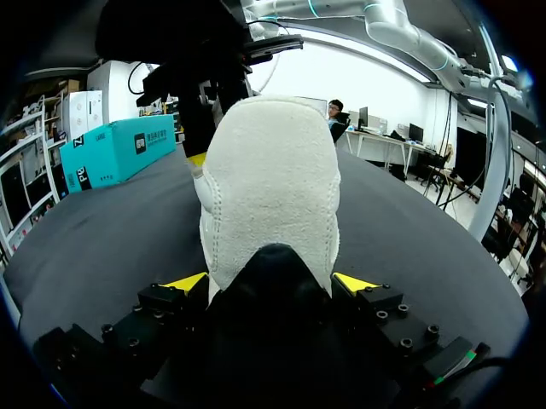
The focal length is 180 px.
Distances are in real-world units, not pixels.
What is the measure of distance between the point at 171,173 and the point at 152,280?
31.1 cm

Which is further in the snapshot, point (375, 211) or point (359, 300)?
point (375, 211)

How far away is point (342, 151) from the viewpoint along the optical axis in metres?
0.614

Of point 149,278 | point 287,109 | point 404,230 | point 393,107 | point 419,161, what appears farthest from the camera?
point 419,161

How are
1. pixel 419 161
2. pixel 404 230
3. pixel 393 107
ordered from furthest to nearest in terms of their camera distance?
pixel 419 161 → pixel 393 107 → pixel 404 230

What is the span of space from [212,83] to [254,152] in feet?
0.255

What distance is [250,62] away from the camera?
98 millimetres

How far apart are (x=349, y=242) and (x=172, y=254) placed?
17.4cm

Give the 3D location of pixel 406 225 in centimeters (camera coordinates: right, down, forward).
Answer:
(18.3, 2.2, 19.4)

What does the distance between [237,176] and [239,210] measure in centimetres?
1.3

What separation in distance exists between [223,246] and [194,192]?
0.227 m

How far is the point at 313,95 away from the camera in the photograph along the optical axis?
8.848 feet

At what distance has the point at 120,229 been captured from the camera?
17.3 centimetres

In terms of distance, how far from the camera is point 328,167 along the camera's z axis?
0.236 feet

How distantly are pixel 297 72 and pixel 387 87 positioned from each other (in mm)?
2082

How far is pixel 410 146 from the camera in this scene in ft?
9.121

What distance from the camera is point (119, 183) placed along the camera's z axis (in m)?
0.321

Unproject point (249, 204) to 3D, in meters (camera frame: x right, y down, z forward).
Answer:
(-0.009, -0.002, 0.072)

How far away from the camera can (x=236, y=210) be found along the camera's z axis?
0.072 m

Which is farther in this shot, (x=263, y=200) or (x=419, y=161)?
(x=419, y=161)

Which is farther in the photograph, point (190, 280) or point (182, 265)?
point (182, 265)

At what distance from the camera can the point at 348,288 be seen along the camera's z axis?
0.084 m

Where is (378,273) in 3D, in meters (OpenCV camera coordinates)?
(0.094, 0.056, 0.131)
